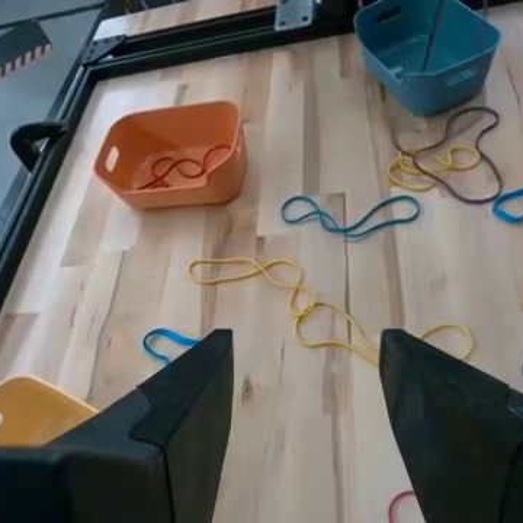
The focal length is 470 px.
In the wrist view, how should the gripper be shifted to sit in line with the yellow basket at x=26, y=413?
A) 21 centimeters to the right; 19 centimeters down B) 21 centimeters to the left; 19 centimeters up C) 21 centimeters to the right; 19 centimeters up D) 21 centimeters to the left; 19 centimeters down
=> D
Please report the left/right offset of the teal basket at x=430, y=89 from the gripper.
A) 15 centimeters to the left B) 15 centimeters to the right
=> B
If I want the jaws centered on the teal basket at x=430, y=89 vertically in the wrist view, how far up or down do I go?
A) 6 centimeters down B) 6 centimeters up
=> B
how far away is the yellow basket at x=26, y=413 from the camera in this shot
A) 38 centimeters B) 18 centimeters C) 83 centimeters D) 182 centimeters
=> A
